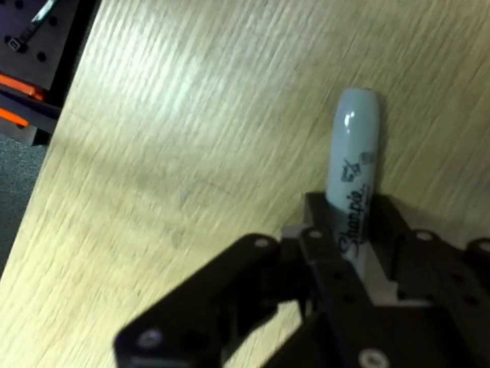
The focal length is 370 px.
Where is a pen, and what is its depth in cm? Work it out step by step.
Pixel: (356, 128)
Edges: (327, 179), (374, 185)
Size in the image = sqrt((374 - 327)**2 + (185 - 179)**2) = 47 px
Real size ~ 2.0 cm
Depth = focal length * real size / size in the image = 370 * 2.0 / 47 = 15.7 cm
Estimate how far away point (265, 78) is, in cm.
16.8
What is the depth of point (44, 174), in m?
0.188
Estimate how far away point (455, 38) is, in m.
0.156
